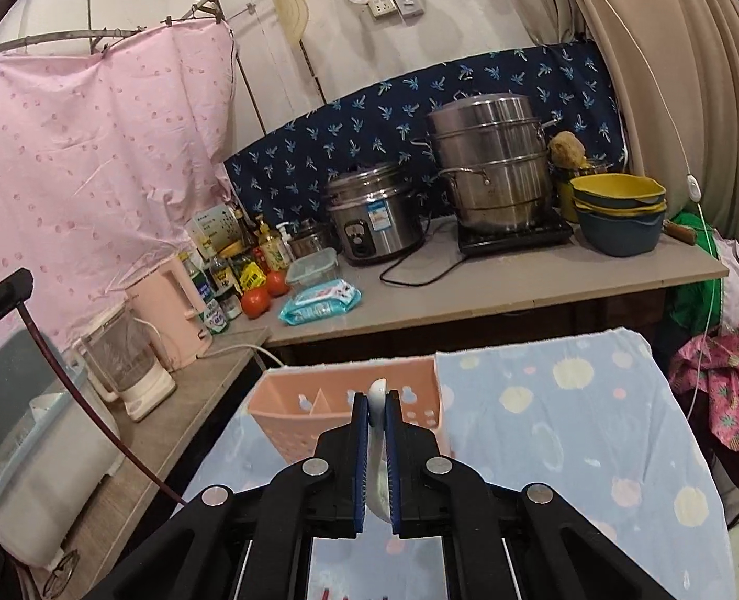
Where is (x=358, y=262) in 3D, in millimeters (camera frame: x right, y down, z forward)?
(-32, -106, 925)

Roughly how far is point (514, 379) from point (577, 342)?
127mm

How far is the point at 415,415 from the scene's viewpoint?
32.0 centimetres

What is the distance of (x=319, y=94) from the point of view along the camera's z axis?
1.04 metres

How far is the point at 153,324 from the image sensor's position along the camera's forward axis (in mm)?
623

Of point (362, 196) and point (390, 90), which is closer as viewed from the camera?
point (362, 196)

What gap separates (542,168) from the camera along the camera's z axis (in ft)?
2.04

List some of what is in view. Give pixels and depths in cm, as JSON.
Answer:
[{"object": "white ceramic spoon", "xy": [377, 463], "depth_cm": 10.8}, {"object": "wet-wipe pack", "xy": [321, 298], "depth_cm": 71.0}, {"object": "pink kettle", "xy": [171, 306], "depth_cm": 65.1}, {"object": "basket", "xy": [292, 421], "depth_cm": 27.1}, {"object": "counter", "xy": [533, 285], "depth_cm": 55.5}, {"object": "steel steamer pot", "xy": [491, 165], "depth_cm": 61.0}]

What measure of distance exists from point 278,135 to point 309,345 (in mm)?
812

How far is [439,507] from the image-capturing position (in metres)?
0.06

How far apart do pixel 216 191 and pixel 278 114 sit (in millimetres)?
391

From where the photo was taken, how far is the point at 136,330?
0.60 meters

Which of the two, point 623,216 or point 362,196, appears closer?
point 623,216

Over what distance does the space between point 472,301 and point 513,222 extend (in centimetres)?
24.9

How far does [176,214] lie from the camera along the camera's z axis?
97.3 cm

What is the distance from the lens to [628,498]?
0.19 m

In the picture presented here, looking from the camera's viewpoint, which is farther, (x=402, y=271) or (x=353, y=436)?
(x=402, y=271)

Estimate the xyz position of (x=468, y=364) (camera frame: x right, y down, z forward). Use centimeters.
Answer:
(14.8, 9.5, 46.1)
